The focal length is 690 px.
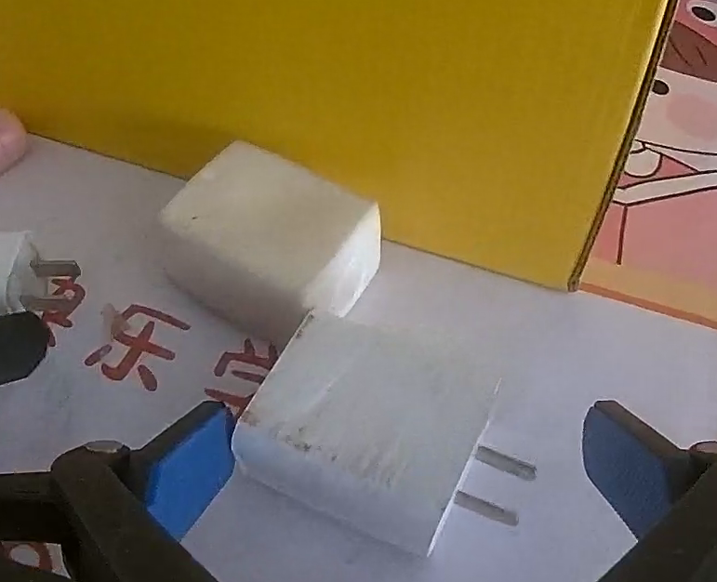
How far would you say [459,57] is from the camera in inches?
5.85

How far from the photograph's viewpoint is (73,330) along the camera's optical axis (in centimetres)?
19.4

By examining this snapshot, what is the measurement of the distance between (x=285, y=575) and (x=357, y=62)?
0.403 feet

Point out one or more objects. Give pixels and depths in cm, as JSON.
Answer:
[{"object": "yellow cardboard box", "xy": [281, 0], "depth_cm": 15.4}, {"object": "larger white charger", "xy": [369, 442], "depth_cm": 14.6}, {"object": "cream block charger", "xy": [272, 237], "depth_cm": 17.8}]

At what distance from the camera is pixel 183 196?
0.612ft

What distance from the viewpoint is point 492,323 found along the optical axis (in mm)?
195

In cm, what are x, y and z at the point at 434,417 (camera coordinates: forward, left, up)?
(14.9, -1.6, -2.8)

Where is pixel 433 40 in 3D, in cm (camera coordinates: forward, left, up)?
(14.8, -1.6, 5.6)

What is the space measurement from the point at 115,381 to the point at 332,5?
0.12 m

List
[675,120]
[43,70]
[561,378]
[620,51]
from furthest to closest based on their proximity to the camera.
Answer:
[675,120]
[43,70]
[561,378]
[620,51]

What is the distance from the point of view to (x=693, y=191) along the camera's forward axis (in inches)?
8.92

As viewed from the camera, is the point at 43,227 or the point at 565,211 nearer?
the point at 565,211

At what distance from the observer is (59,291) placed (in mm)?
202

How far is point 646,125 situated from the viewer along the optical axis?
0.811ft

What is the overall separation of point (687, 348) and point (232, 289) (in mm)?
131

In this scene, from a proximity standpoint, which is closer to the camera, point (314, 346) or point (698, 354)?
point (314, 346)

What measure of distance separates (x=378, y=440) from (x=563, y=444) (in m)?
0.06

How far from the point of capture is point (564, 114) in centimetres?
15.1
